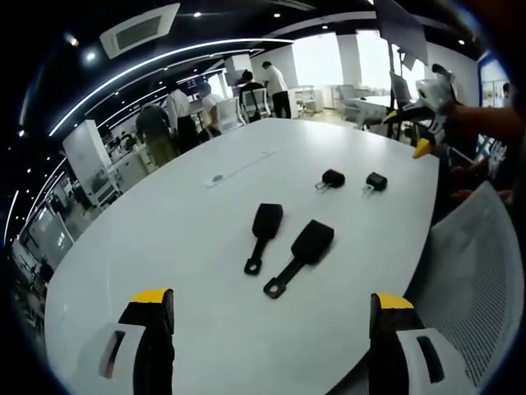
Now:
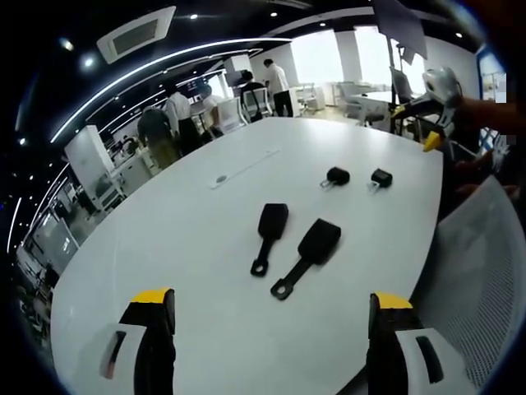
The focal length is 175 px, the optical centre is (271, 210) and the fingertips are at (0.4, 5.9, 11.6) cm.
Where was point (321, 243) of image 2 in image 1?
[314, 244]
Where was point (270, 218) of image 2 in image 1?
[265, 218]
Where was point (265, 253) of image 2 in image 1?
[258, 252]
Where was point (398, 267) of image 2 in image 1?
[391, 268]
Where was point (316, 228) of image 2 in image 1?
[309, 229]
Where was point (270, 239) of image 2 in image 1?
[264, 238]
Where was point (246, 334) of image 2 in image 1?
[237, 334]
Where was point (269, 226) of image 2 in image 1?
[264, 226]
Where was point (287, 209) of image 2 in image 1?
[281, 209]
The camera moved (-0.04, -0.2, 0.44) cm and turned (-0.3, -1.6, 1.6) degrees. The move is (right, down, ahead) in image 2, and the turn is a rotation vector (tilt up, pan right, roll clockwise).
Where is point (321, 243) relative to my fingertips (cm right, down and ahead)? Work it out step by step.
Match in image 1: (314, 244)
Lens distortion: small
With the camera's turn undone = (314, 244) rotated by (0.3, 1.6, -1.6) degrees = (320, 242)
Disparity in x = 320 - 321 = -1 px, too small to triangulate
Estimated depth ≈ 27.7 cm
Right of the camera ≈ 8.2 cm
Down from the camera ≈ 5.5 cm
From the fingertips = (right, down, depth) - fingertips = (8.2, 5.5, 27.7) - (0.4, 5.9, 11.6) = (7.8, -0.4, 16.1) cm
Between the fingers? no
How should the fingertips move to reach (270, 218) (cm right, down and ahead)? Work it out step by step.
Match in image 1: (265, 218)
Lens distortion: small
With the camera's turn undone = (265, 218) rotated by (0.3, 1.6, -1.6) degrees = (270, 217)
Disparity in y = 217 - 218 = -1 px, too small to triangulate
Estimated depth ≈ 35.1 cm
Right of the camera = (x - centre x) × depth / focal length = (270 - 271) × 35.1 / 175 = -0.2 cm
Down from the camera = (y - centre y) × depth / focal length = (218 - 210) × 35.1 / 175 = 1.6 cm
From the fingertips = (right, down, depth) - fingertips = (-0.2, 1.6, 35.1) - (0.4, 5.9, 11.6) = (-0.6, -4.3, 23.5) cm
Between the fingers? no
